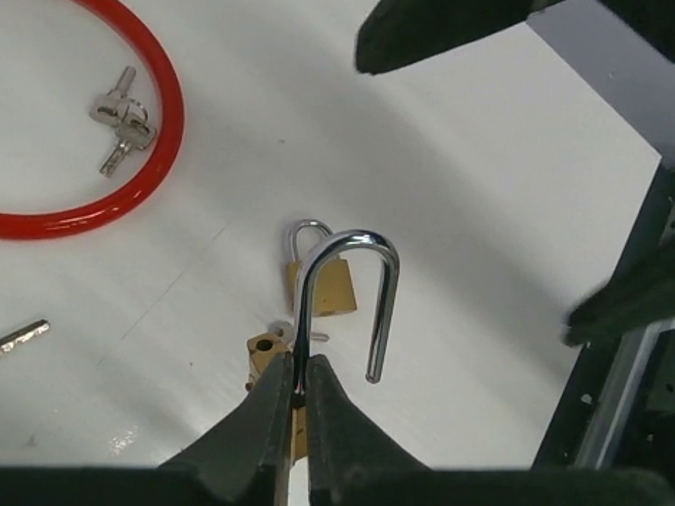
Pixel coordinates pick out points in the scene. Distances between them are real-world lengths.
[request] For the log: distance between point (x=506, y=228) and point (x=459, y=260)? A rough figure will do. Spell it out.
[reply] Five centimetres
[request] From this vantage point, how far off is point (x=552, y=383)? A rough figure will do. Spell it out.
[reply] Thirty-seven centimetres
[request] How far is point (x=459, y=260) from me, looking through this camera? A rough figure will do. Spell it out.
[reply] Thirty-seven centimetres
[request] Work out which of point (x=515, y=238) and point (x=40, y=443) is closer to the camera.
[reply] Point (x=40, y=443)
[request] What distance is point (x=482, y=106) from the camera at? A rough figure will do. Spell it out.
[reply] Forty-three centimetres
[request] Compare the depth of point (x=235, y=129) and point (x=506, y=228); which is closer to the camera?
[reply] Point (x=235, y=129)
